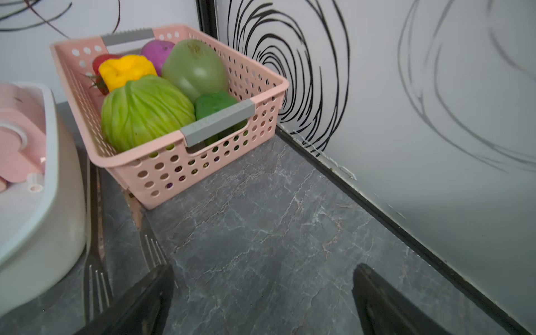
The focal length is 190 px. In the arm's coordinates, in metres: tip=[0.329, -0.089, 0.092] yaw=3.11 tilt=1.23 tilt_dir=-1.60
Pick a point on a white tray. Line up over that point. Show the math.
White tray: pixel (43, 231)
Spot straight below the gripper: (261, 306)
Gap right in the picture ≈ -0.147 m
Gap up in the picture ≈ 0.025 m
Picture right, in the arm's axes = (cos(yaw), sin(yaw)) = (cos(3.11), sin(3.11)) = (-1.000, 0.032)
Picture up, in the arm's axes = (-sin(yaw), cos(yaw)) = (-0.032, -1.000)
Move = gap right × picture right + gap up × picture up = -0.147 × (-1.000, 0.032) + 0.025 × (-0.032, -1.000) = (0.146, -0.030) m
New position = tip + move = (0.329, -0.089) + (0.146, -0.030) = (0.475, -0.119) m
Length of the move = √(0.146² + (-0.030)²) = 0.149 m
Already lined up (within 0.02 m)? 0.149 ≥ 0.02, so no
